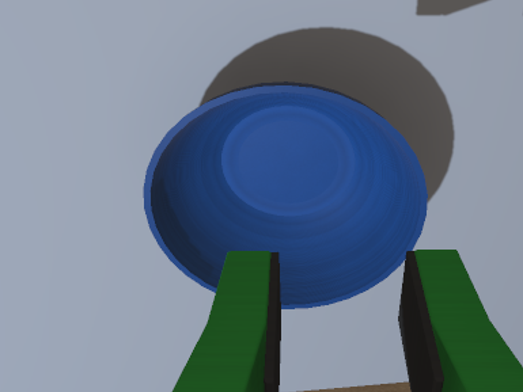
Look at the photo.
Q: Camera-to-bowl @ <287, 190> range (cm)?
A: The picture puts the bowl @ <287, 190> at a depth of 29.6 cm.
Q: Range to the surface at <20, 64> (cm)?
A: The surface at <20, 64> has a depth from the camera of 26.9 cm.
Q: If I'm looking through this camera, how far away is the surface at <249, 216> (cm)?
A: Measured from the camera, the surface at <249, 216> is 30.3 cm away.
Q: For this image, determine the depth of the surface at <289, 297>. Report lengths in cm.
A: The depth of the surface at <289, 297> is 29.4 cm.
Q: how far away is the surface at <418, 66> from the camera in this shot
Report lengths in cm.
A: The surface at <418, 66> has a depth from the camera of 25.5 cm.
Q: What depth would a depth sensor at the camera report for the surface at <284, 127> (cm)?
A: From the viewpoint of this photo, the surface at <284, 127> is 27.5 cm away.
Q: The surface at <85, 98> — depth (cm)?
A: From the viewpoint of this photo, the surface at <85, 98> is 27.7 cm away.
